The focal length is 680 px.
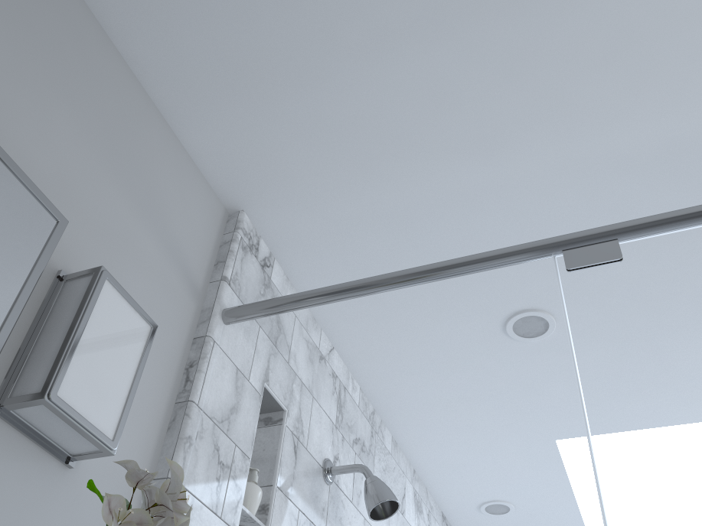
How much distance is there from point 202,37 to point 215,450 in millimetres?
4228

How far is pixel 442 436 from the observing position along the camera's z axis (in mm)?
5727

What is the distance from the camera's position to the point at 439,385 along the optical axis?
576 cm

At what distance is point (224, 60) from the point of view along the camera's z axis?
1416mm

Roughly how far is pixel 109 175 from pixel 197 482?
405cm

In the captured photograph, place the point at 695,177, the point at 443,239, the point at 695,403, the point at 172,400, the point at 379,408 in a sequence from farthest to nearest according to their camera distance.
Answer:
the point at 379,408 > the point at 695,403 > the point at 443,239 > the point at 695,177 > the point at 172,400

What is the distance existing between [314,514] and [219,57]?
4.22 meters

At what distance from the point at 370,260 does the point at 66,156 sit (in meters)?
0.85

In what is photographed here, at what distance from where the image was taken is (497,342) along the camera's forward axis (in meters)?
5.65

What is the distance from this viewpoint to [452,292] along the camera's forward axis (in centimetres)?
586

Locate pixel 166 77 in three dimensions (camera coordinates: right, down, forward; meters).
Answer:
(-0.39, -0.40, 1.45)

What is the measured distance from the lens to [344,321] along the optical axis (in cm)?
611

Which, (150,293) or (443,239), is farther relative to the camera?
(443,239)

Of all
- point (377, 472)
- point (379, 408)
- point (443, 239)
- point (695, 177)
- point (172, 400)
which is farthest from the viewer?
point (379, 408)

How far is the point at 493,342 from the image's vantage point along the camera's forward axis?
18.6 ft

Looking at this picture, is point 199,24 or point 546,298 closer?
point 199,24

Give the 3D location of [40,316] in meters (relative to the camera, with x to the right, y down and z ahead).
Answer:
(-0.48, 0.08, 1.05)

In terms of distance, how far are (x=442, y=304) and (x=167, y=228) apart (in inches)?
181

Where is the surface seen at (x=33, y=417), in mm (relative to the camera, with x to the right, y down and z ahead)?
(-450, 219, 952)

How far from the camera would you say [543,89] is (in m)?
1.42

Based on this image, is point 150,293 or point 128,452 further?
point 150,293

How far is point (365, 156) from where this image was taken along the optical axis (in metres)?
1.57

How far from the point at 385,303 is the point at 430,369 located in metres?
0.70
